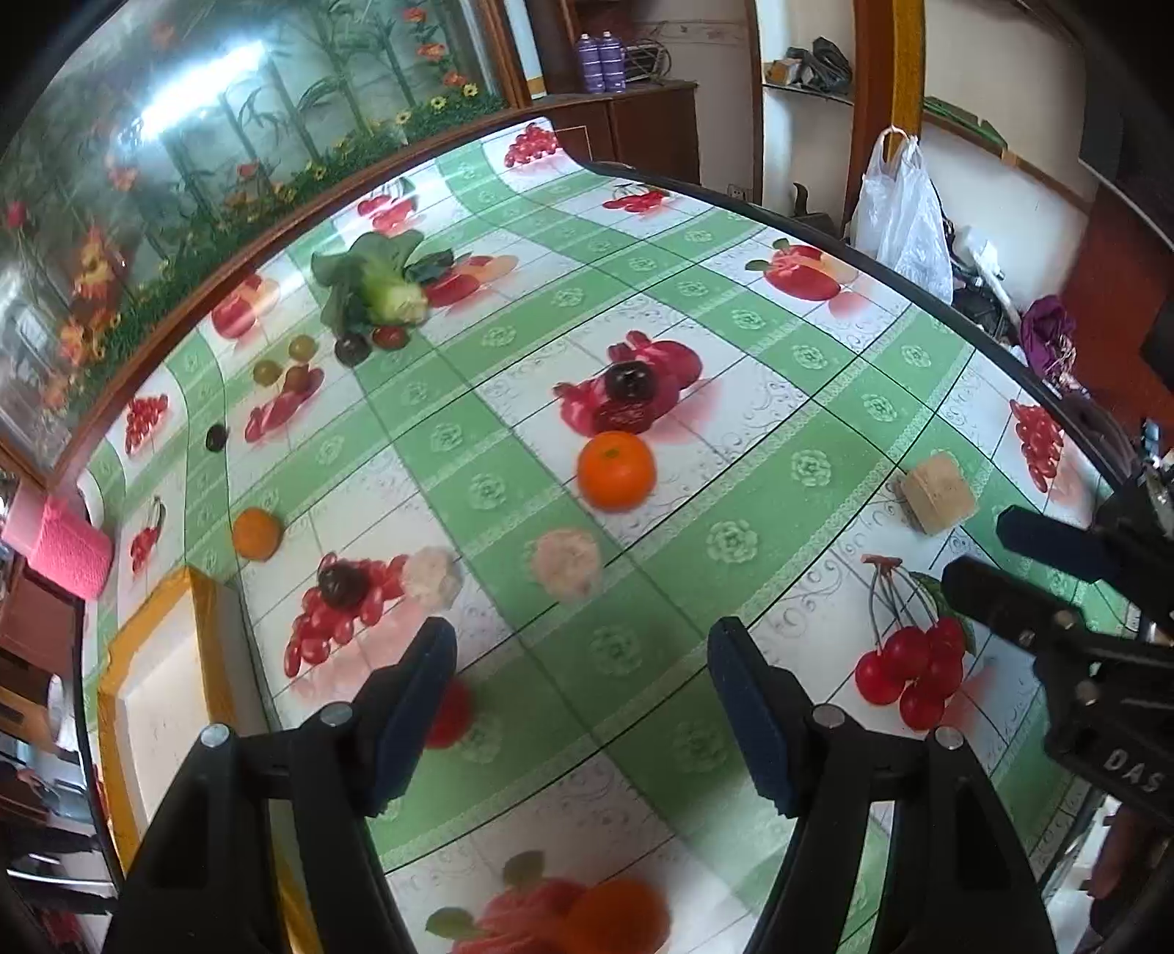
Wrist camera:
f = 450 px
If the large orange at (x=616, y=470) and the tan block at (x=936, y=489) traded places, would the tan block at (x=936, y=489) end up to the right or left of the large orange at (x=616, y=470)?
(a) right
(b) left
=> b
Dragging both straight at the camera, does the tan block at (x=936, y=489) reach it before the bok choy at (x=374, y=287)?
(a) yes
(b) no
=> a
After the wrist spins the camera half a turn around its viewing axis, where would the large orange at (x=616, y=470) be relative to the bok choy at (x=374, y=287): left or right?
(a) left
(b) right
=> a
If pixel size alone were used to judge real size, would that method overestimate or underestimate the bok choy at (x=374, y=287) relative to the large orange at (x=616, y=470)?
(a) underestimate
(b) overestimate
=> a
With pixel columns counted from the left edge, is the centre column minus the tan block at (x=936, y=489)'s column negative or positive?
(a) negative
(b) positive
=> a
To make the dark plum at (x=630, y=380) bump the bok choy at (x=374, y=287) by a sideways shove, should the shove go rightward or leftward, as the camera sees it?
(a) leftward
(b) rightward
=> a
